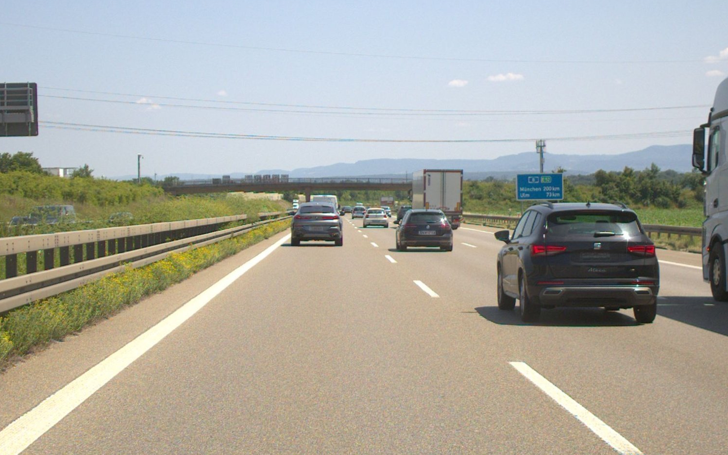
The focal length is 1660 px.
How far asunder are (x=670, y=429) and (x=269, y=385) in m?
4.02

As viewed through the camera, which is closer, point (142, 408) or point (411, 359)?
point (142, 408)

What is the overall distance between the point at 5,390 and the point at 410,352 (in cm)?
538

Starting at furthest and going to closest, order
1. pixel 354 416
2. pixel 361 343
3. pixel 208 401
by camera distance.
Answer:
pixel 361 343
pixel 208 401
pixel 354 416

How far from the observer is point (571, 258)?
20.0 m

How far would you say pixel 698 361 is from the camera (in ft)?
57.1

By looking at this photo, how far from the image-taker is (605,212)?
20.5 m

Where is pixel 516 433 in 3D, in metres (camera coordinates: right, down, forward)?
(1.06, 1.42, 11.60)

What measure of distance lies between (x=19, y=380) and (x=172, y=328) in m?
6.30

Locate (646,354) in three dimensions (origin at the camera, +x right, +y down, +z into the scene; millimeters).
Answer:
(3075, 1375, 18154)

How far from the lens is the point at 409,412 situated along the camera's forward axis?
12.7 meters

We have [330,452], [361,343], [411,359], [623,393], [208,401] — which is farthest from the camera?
[361,343]

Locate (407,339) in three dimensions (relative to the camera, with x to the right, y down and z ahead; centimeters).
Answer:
(51, 131, 1967)

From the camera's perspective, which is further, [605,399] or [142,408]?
[605,399]

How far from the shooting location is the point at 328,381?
14.9 meters

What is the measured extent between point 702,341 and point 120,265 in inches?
354

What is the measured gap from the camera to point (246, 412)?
1250 cm

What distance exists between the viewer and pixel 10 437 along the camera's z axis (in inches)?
435

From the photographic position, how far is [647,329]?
71.4 ft

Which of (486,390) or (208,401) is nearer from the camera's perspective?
(208,401)

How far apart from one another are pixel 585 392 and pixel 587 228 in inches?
236

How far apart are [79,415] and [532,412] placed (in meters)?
3.45

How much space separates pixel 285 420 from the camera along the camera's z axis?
12.1 meters
